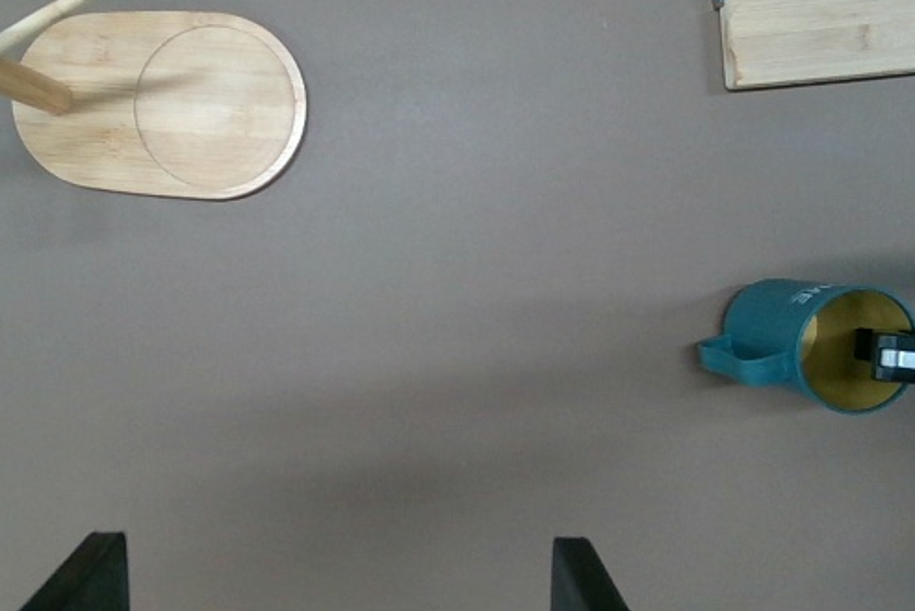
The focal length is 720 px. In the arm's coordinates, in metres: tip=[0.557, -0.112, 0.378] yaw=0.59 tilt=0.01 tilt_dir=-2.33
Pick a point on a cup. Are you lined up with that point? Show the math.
Cup: at (787, 335)
Spot straight below the gripper: (381, 313)
Gap right in the image ≈ 0.262 m
Gap up in the image ≈ -0.007 m
Image right, in the arm's axes = (cos(yaw), sin(yaw)) = (cos(0.59), sin(0.59)) = (0.831, 0.556)
Image up, in the arm's axes = (-sin(yaw), cos(yaw)) = (-0.556, 0.831)
Move = gap right × image right + gap up × image up = 0.262 × (0.831, 0.556) + (-0.007) × (-0.556, 0.831) = (0.222, 0.140) m
New position = tip + move = (0.557, -0.112) + (0.222, 0.140) = (0.779, 0.028) m
Distance to move = √(0.222² + 0.140²) = 0.262 m
Lined up (within 0.02 m)? 0.262 ≥ 0.02, so no
